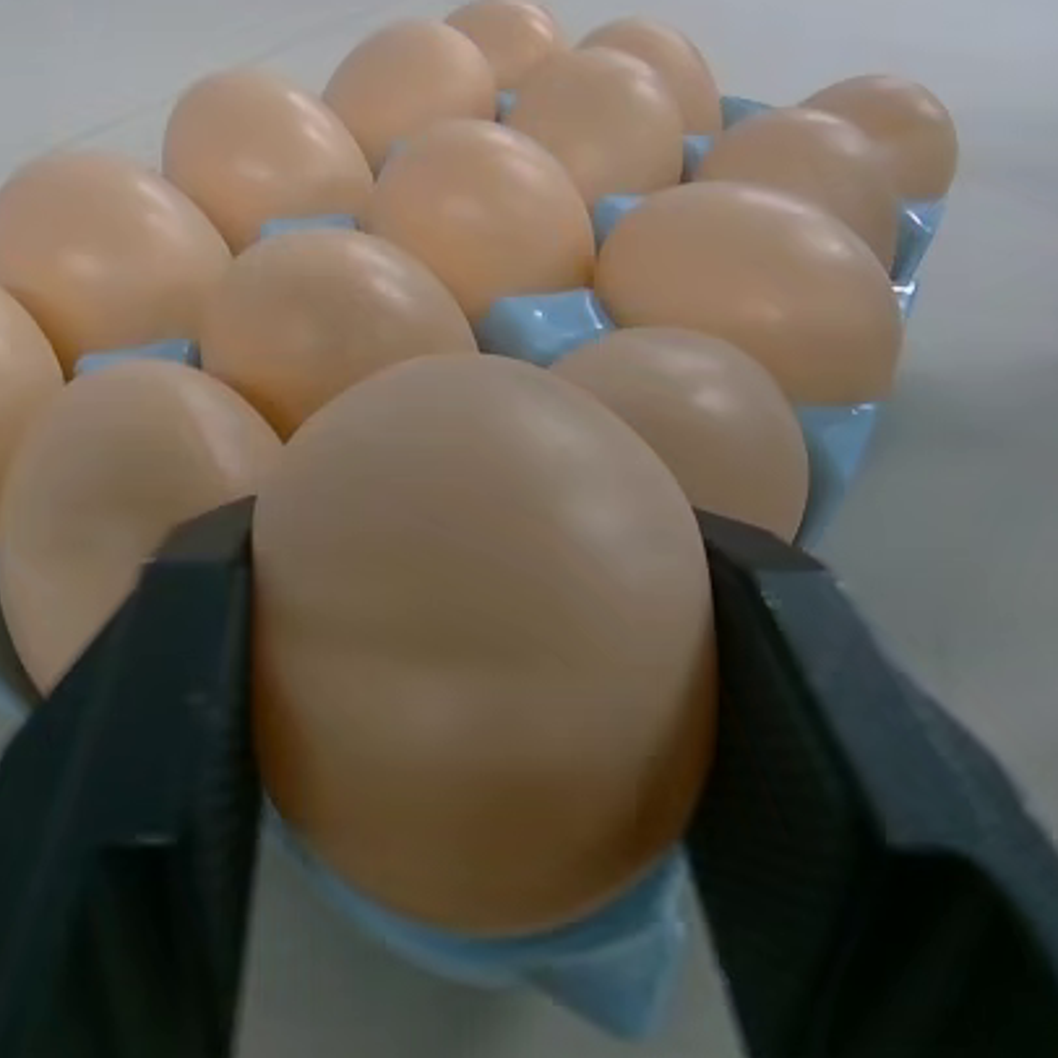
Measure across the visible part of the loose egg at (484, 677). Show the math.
Physical size ≈ 4.6 cm
Edge pixels: (478, 357), (490, 930)
Size in the image = √((490 − 478)² + (930 − 357)²) = 573 px
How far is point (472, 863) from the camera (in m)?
0.074
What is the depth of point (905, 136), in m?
0.220
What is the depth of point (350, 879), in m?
0.080
